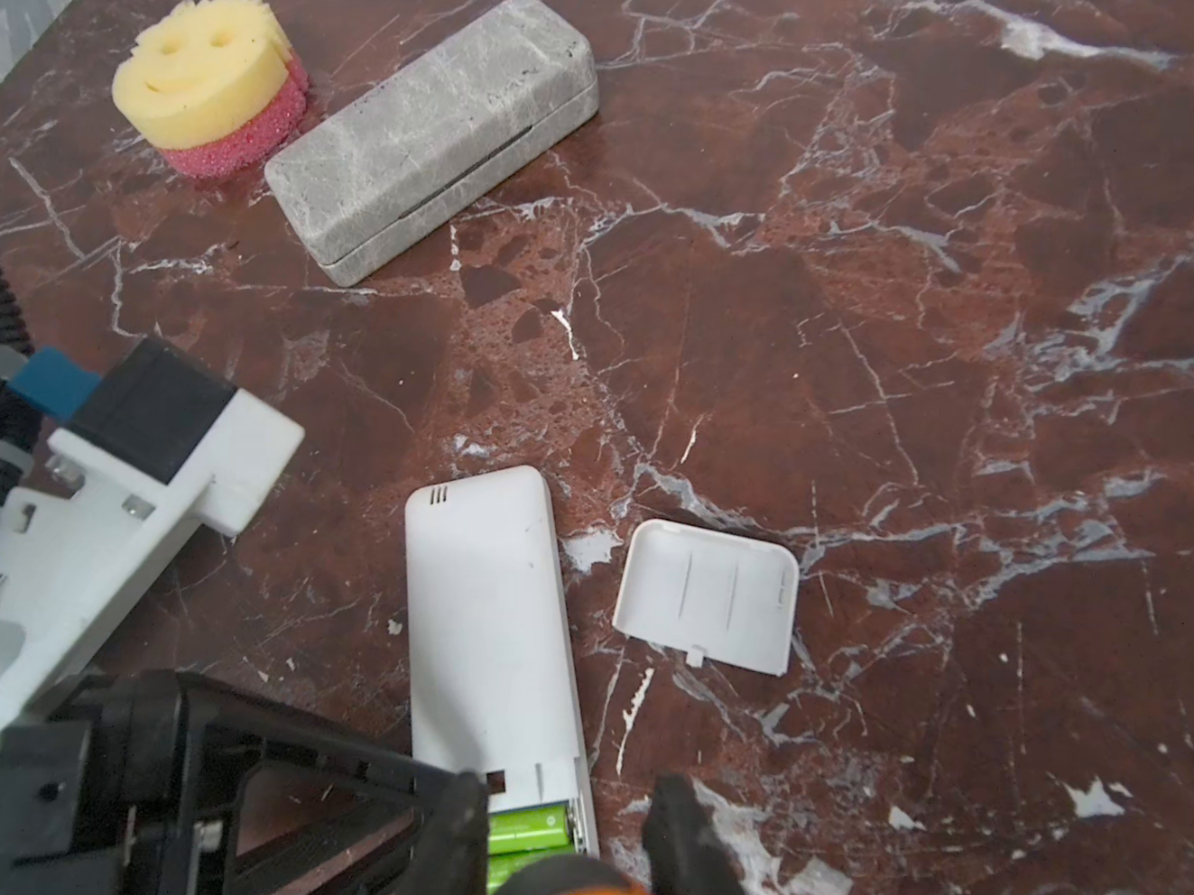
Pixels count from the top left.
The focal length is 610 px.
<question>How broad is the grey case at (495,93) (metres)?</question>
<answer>0.071 metres</answer>
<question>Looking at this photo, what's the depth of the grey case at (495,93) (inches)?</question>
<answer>11.1 inches</answer>
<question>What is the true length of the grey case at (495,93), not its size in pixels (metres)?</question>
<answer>0.158 metres</answer>
